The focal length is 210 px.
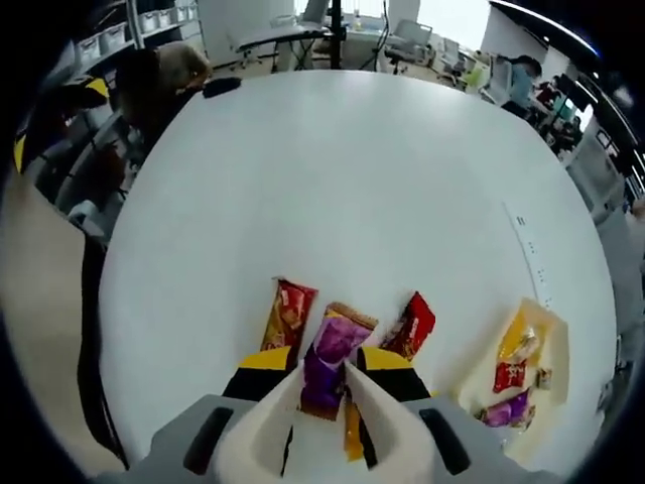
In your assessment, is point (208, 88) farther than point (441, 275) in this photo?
Yes

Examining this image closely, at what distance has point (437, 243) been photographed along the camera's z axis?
0.191 m

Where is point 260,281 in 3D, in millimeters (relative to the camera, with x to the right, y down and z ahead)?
(-56, 28, 173)

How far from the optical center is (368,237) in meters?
0.192

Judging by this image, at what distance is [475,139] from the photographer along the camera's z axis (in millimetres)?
289

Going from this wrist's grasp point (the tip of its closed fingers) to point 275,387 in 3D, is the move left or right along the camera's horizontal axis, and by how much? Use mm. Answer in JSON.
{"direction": "left", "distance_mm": 30}

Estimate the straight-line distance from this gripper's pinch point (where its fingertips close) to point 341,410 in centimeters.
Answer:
6.8

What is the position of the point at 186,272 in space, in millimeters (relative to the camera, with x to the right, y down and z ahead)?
(-134, 23, 174)

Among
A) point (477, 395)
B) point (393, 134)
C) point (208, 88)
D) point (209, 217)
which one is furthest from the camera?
point (208, 88)

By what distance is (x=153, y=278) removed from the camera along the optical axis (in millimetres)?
169

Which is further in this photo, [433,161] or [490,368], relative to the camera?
[433,161]

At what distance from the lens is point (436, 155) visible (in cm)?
25.2

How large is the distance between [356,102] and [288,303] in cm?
34.9

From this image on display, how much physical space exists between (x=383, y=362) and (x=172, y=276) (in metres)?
0.200

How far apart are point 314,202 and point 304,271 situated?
0.240ft

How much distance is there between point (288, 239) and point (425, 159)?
208mm

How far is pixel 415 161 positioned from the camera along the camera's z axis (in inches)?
9.55

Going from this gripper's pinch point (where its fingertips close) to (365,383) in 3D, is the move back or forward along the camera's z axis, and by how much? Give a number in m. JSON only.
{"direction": "back", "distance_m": 0.059}

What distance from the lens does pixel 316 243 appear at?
0.621 ft

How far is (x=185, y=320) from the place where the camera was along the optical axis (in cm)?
15.4

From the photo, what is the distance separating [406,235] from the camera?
0.194m

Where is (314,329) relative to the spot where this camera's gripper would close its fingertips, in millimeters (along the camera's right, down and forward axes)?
(-20, 7, 29)

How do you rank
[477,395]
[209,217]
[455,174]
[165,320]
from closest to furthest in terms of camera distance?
[477,395], [165,320], [209,217], [455,174]

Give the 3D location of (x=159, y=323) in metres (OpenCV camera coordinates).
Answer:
(-0.161, 0.072, 0.150)

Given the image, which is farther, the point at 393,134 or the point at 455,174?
the point at 393,134

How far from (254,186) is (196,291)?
12.7cm

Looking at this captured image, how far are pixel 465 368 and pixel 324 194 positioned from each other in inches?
8.61
